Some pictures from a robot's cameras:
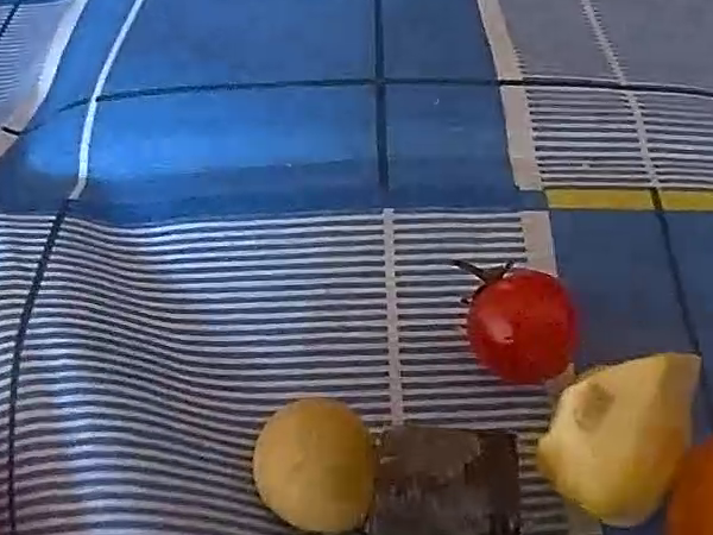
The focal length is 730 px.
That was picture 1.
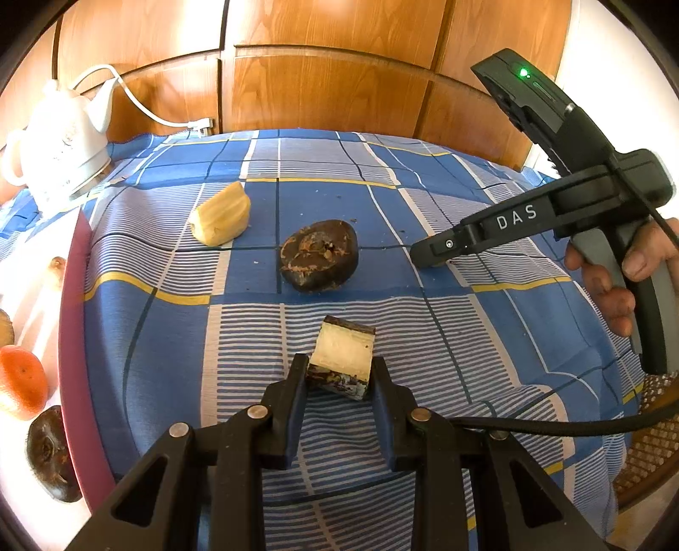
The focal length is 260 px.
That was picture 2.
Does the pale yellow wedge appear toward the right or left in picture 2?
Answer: left
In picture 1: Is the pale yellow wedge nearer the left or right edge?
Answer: right
